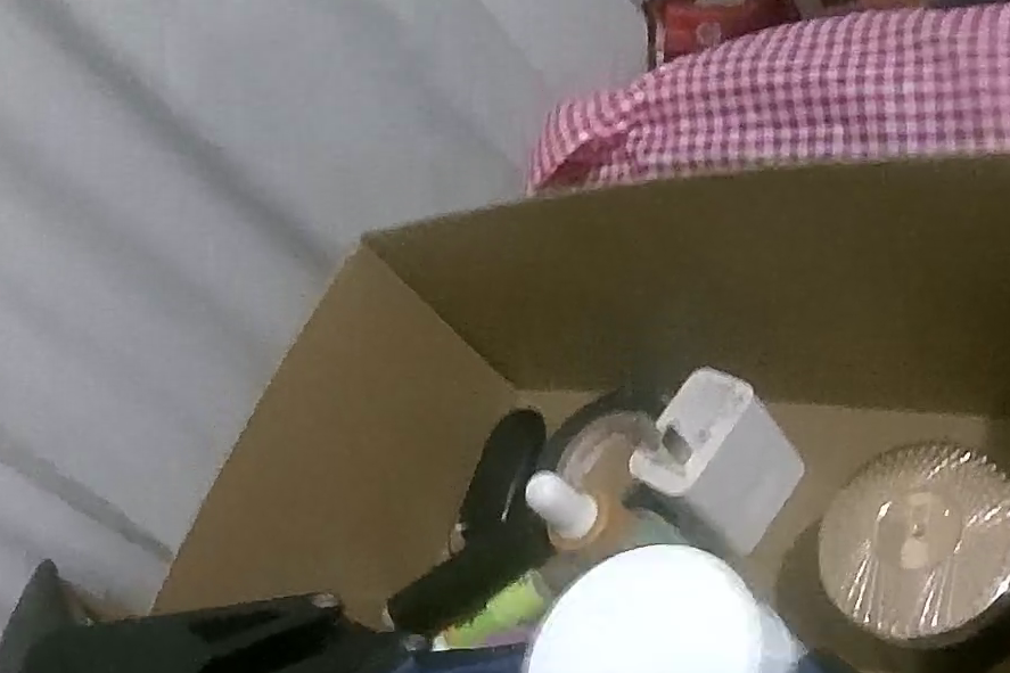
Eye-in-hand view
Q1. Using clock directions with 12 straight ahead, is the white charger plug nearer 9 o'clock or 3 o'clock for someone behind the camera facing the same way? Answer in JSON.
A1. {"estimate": "3 o'clock"}

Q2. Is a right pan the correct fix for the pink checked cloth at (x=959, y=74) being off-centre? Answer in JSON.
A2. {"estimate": "yes"}

